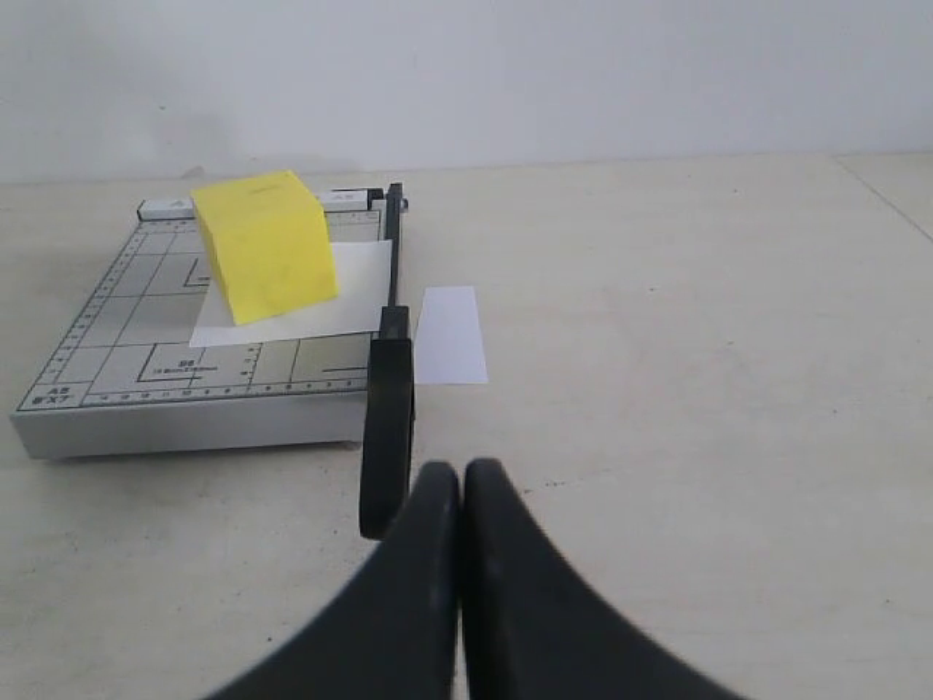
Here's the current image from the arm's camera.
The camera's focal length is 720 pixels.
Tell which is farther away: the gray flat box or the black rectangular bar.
The black rectangular bar
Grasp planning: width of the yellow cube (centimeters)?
Approximately 6.4 centimeters
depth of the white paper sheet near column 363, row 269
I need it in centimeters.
Approximately 45.7 centimeters
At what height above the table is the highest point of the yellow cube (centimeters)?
Approximately 9.9 centimeters
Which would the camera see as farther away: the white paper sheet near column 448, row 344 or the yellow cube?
The white paper sheet
